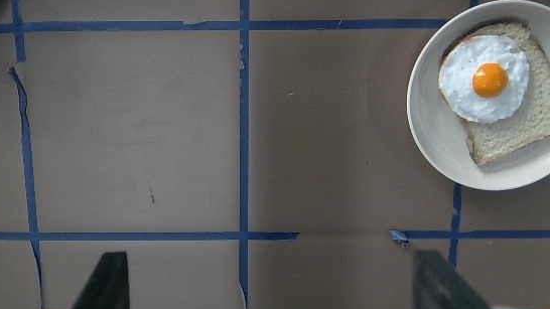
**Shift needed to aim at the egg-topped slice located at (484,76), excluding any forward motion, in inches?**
Aiming the tool tip at the egg-topped slice located at (484,76) without moving forward requires 9.5 inches to the right and 1.7 inches up.

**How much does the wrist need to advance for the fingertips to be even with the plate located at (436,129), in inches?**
For the fingertips to be even with the plate located at (436,129), the arm must advance 13.5 inches.

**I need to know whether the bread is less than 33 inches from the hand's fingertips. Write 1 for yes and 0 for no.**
1

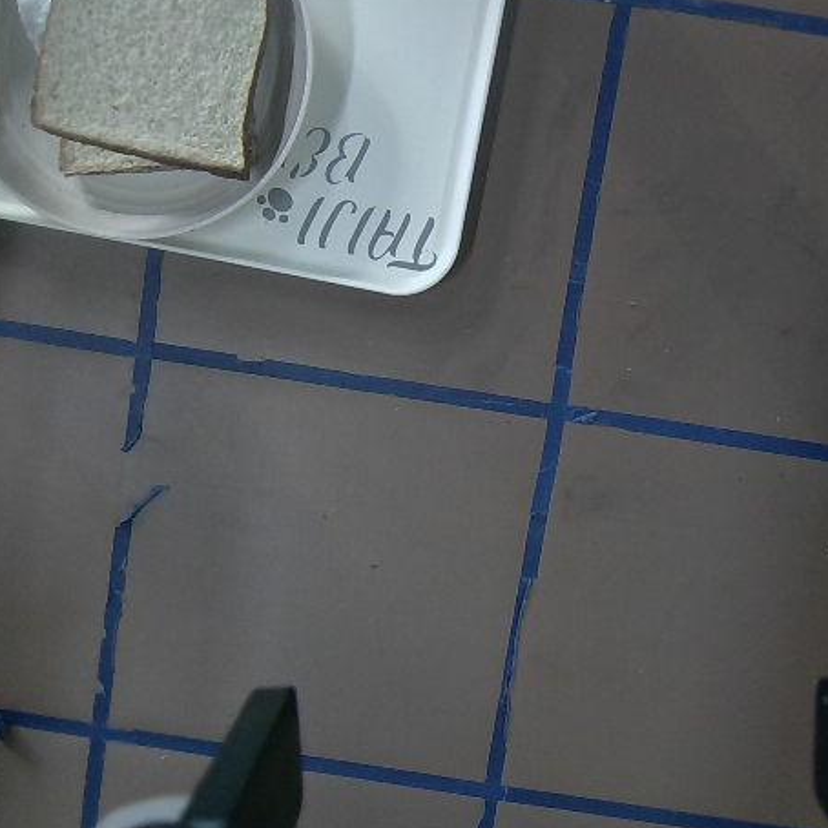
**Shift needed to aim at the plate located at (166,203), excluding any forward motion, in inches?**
Aiming the tool tip at the plate located at (166,203) without moving forward requires 7.8 inches to the left and 5.4 inches up.

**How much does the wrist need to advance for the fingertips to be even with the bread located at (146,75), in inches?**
For the fingertips to be even with the bread located at (146,75), the arm must advance 11.6 inches.

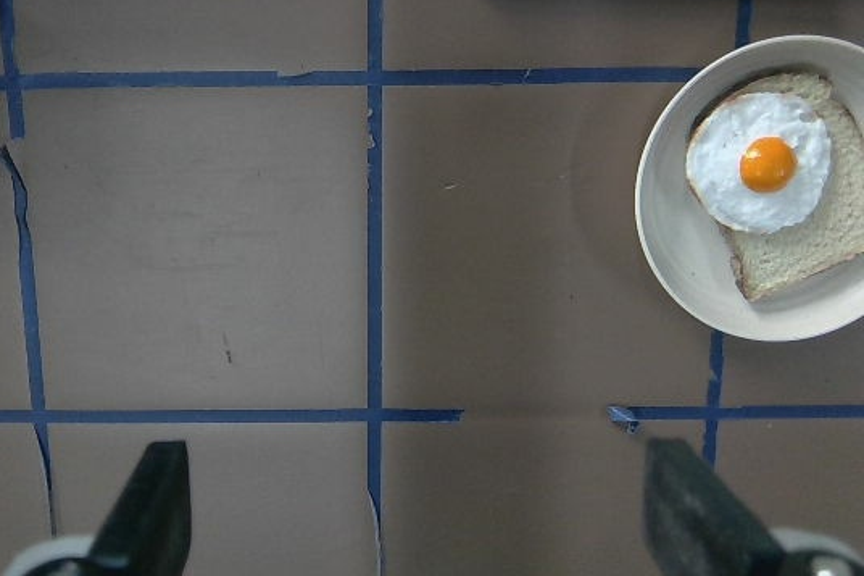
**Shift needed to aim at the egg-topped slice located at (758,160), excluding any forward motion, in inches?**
Aiming the tool tip at the egg-topped slice located at (758,160) without moving forward requires 9.5 inches to the right and 1.7 inches up.

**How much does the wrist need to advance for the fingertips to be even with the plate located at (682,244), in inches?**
For the fingertips to be even with the plate located at (682,244), the arm must advance 13.5 inches.

